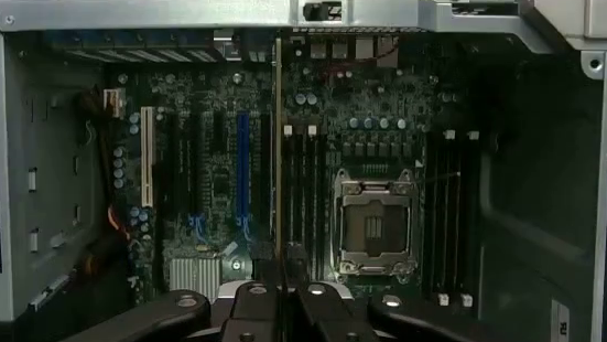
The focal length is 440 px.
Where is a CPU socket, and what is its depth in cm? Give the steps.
Pixel: (376, 213)
Endpoints: (376, 180), (376, 275)
Span in the image = 275 - 180 = 95 px
True span ~ 8.4 cm
Distance = focal length * true span / span in the image = 440 * 8.4 / 95 = 38.9 cm
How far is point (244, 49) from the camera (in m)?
0.299
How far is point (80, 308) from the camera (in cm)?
30.4
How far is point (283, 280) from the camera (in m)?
0.126
